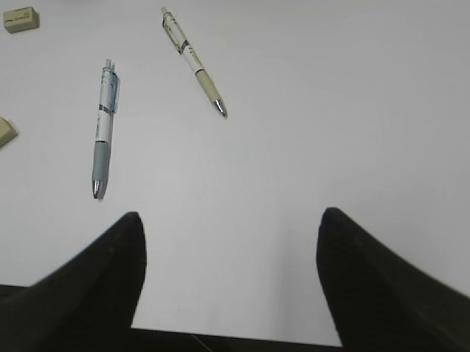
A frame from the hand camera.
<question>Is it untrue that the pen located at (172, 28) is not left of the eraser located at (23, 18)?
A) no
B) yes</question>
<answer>A</answer>
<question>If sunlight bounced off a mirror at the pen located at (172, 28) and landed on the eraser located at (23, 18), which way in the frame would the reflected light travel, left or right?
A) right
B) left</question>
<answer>B</answer>
